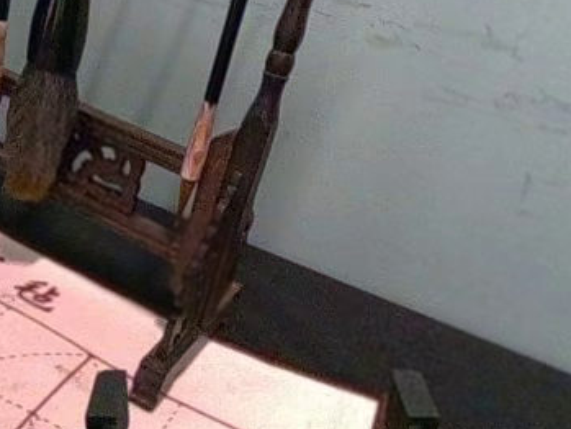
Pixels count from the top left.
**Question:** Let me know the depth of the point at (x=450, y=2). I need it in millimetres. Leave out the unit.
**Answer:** 379

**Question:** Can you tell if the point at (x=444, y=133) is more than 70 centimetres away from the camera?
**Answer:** no

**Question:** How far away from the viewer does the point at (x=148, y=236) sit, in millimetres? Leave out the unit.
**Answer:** 325

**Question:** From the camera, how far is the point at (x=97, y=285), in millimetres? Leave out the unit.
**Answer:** 364

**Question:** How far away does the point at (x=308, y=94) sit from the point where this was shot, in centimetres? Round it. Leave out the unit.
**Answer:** 42

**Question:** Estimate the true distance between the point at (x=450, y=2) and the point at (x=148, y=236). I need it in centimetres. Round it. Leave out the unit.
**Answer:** 22

